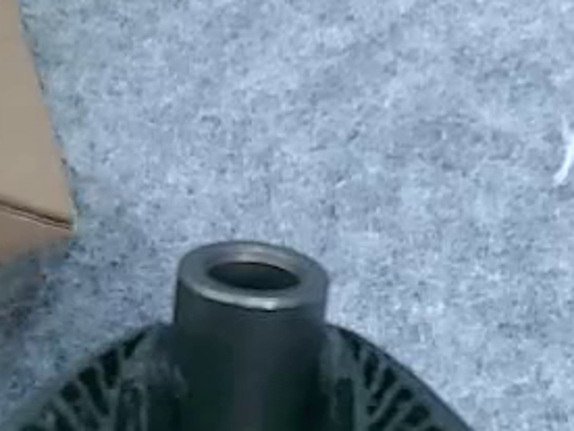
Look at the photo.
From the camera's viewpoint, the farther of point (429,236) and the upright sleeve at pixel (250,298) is point (429,236).
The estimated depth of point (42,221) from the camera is 18.1 centimetres.
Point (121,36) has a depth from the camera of 20.4 centimetres.
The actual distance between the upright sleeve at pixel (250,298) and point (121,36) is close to 10.8 centimetres.
